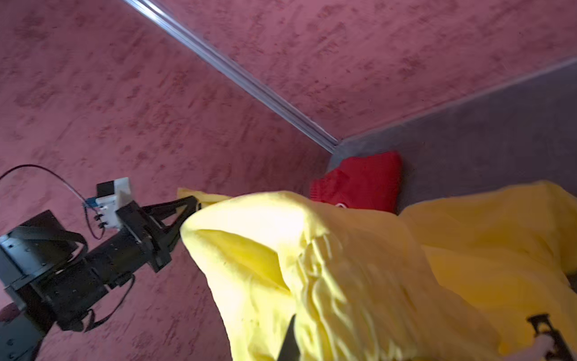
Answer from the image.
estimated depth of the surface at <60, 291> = 0.397m.
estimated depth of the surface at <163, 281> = 0.781m.
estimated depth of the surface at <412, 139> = 0.682m.
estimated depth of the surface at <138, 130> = 0.785m.
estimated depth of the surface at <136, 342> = 0.746m.
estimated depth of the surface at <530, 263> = 0.295m.
